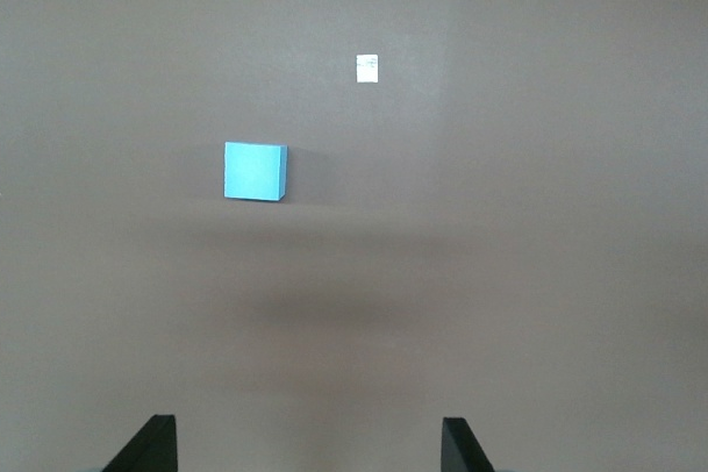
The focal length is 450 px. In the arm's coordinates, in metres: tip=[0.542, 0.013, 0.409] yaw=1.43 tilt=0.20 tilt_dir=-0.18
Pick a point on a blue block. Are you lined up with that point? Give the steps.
Blue block: pixel (255, 166)
Going straight down, the gripper lands at: (333, 211)
Error right in the image ≈ -0.085 m
Error up in the image ≈ 0.064 m
Image right, in the arm's axes = (cos(yaw), sin(yaw)) = (cos(1.43), sin(1.43)) = (0.140, 0.990)
Image up, in the arm's axes = (-sin(yaw), cos(yaw)) = (-0.990, 0.140)
Move = error right × image right + error up × image up = -0.085 × (0.140, 0.990) + 0.064 × (-0.990, 0.140) = (-0.075, -0.075) m
Target = tip + move = (0.542, 0.013) + (-0.075, -0.075) = (0.467, -0.062) m
Distance to move = √((-0.075)² + (-0.075)²) = 0.106 m
Lined up (within 0.02 m)? 0.106 ≥ 0.02, so no
